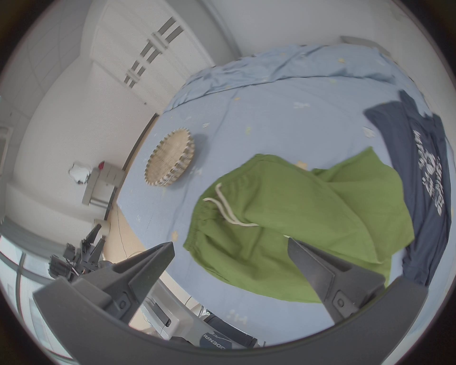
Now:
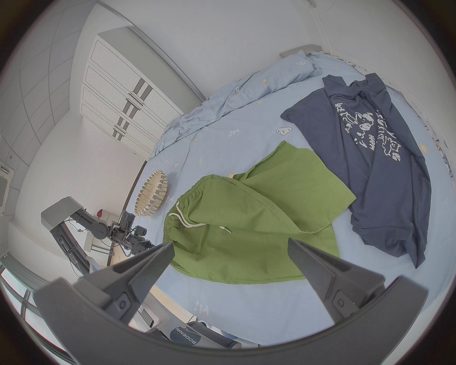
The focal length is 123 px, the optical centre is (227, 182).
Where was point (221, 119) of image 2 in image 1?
[277, 82]
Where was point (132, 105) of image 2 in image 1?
[153, 48]
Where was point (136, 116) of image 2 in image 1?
[156, 60]
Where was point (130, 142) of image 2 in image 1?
[143, 90]
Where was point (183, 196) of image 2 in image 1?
[228, 177]
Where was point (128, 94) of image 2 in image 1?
[151, 34]
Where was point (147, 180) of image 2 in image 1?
[164, 139]
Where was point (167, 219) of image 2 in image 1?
[201, 206]
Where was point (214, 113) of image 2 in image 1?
[268, 73]
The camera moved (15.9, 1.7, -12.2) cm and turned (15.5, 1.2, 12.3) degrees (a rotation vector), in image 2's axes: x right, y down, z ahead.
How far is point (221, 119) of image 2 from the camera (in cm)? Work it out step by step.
Match in image 1: (277, 82)
Lens distortion: too large to triangulate
Estimated depth ~ 67.1 cm
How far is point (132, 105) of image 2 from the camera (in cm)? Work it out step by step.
Match in image 1: (153, 48)
Lens distortion: too large to triangulate
Estimated depth ~ 116.4 cm
